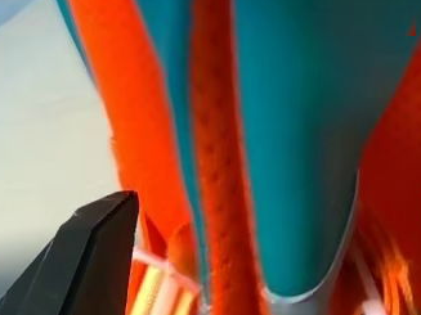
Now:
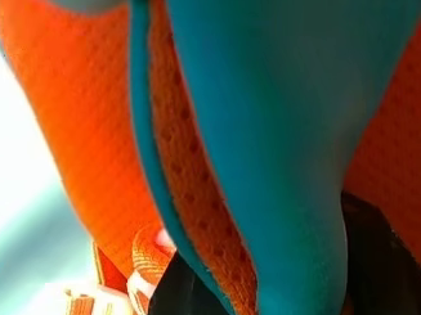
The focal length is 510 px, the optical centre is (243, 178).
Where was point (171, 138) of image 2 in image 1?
moved
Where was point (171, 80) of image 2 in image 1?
moved
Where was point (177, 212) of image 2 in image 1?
moved
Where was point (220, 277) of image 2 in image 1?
moved
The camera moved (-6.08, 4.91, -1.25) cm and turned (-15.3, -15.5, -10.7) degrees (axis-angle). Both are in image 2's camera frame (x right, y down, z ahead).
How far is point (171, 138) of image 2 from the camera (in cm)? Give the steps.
Match in image 1: it moved, so can't triangulate
Depth ≈ 7.2 cm
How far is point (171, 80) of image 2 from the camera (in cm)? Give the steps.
Match in image 1: it moved, so can't triangulate
Depth ≈ 6.8 cm
